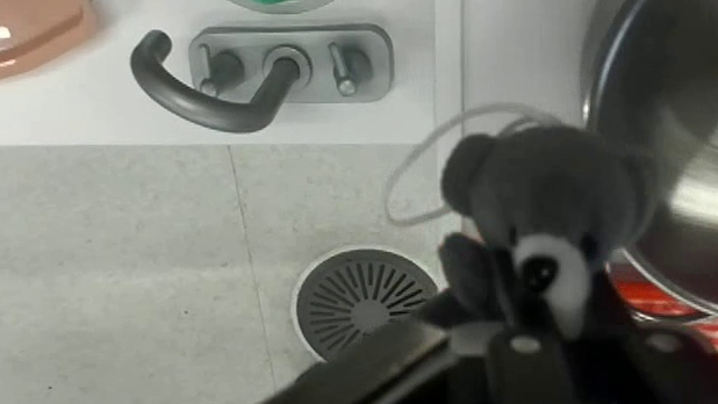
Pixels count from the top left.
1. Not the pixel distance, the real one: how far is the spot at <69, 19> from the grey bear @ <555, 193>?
594 mm.
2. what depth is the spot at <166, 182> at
1270 mm.
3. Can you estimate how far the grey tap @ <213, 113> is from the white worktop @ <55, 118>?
264 mm.
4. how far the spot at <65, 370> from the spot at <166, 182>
419 mm.
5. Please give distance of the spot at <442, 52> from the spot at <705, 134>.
83 mm.
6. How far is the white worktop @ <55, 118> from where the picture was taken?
727 mm.
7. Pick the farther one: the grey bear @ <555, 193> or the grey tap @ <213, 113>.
The grey tap.
